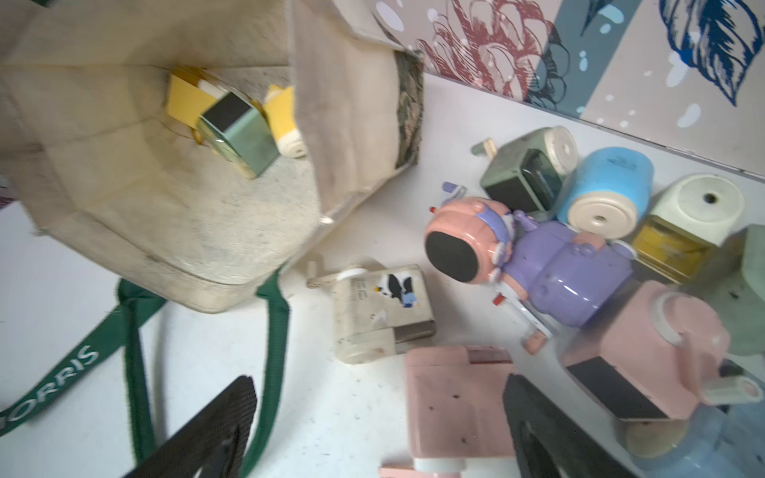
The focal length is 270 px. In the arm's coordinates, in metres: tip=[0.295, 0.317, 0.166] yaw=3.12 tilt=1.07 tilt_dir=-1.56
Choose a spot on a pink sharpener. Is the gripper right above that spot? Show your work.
Pink sharpener: at (454, 406)
Where the gripper would land: (390, 415)
Offset right in the image ≈ 0.043 m
Offset up in the image ≈ 0.003 m
Image right, in the arm's axes = (cos(yaw), sin(yaw)) = (cos(3.12), sin(3.12)) = (-1.000, 0.022)
Image up, in the arm's axes = (-sin(yaw), cos(yaw)) = (-0.022, -1.000)
Move = offset right · image right + offset up · image up = 0.043 · (-1.000, 0.022) + 0.003 · (-0.022, -1.000) = (-0.043, -0.002) m
Goal = tip + move = (0.295, 0.317) + (-0.043, -0.002) = (0.252, 0.315) m
Length of the move = √((-0.043)² + (-0.002)²) = 0.043 m
Lined up (within 0.02 m)? 0.043 ≥ 0.02, so no
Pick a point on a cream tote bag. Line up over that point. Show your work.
Cream tote bag: at (186, 214)
Where the gripper would land: (390, 415)
Offset right in the image ≈ -0.242 m
Offset up in the image ≈ 0.187 m
Image right, in the arm's axes = (cos(yaw), sin(yaw)) = (cos(3.12), sin(3.12)) = (-1.000, 0.022)
Image up, in the arm's axes = (-sin(yaw), cos(yaw)) = (-0.022, -1.000)
Move = offset right · image right + offset up · image up = -0.242 · (-1.000, 0.022) + 0.187 · (-0.022, -1.000) = (0.238, -0.192) m
Goal = tip + move = (0.295, 0.317) + (0.238, -0.192) = (0.533, 0.125) m
Length of the move = √(0.238² + (-0.192)²) = 0.306 m
Lined up already (within 0.02 m)? 0.306 ≥ 0.02, so no
